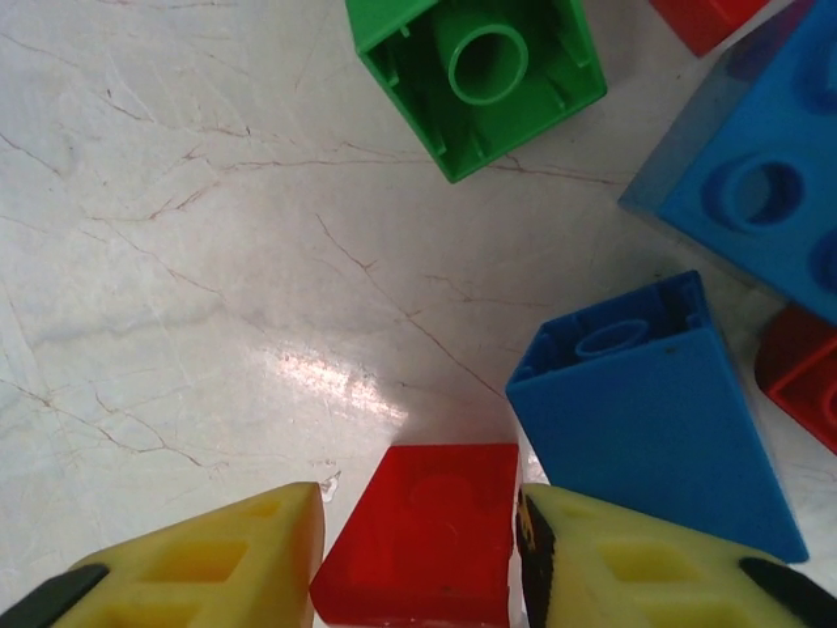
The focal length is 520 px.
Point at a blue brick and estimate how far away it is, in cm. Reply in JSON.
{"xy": [625, 395], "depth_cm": 7.8}
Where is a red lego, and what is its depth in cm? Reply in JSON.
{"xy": [420, 555], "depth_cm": 8.7}
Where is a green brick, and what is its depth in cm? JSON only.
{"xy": [480, 75], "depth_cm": 8.7}
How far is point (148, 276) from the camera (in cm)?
13.1
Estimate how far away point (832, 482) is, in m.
0.104
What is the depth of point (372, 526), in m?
0.097
